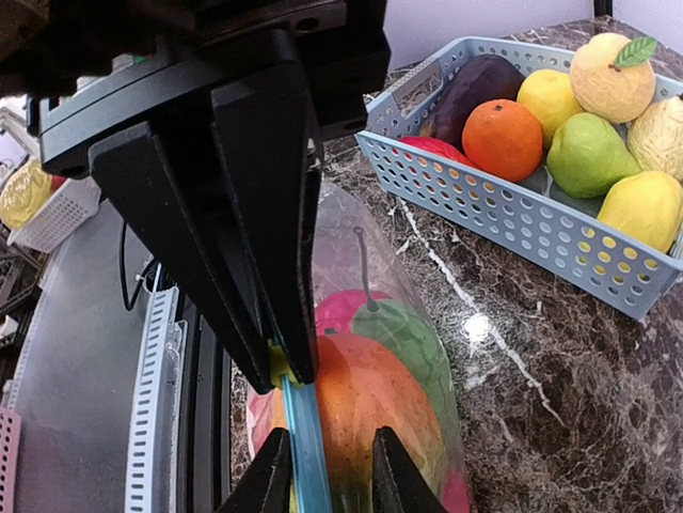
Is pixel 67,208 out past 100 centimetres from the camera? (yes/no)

no

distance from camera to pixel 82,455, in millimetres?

302 millimetres, roughly.

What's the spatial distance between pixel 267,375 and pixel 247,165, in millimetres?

Estimated: 57 millimetres.

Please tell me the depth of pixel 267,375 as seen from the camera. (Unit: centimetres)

I'd estimate 9.6 centimetres.

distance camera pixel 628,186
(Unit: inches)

The camera is 7.8 inches from pixel 628,186.

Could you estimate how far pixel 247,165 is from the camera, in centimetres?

Around 7.3 centimetres.

